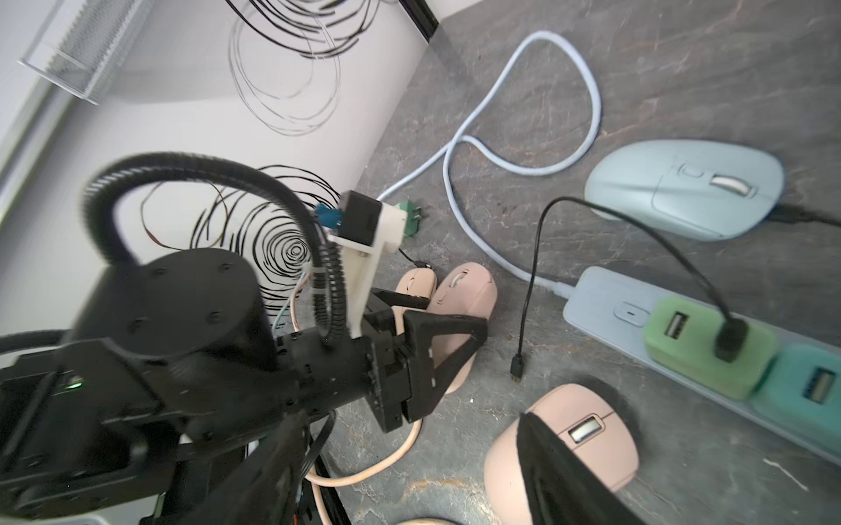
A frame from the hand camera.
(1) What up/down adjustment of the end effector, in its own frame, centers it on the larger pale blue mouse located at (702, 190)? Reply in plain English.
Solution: A correction of 4.2 cm up.
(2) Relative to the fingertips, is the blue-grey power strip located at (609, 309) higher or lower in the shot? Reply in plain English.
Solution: The blue-grey power strip located at (609, 309) is higher in the shot.
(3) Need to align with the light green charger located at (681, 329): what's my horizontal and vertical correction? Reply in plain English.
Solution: Shift 12.4 cm right and 0.1 cm up.
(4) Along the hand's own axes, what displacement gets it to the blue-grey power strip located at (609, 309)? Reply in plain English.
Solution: Move 13.1 cm right, 2.8 cm down and 10.2 cm forward.
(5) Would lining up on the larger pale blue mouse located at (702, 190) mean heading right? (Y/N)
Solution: Y
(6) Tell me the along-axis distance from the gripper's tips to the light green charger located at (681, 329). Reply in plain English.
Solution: That'd be 4.6 cm.
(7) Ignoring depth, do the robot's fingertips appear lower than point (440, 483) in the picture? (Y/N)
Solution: N.
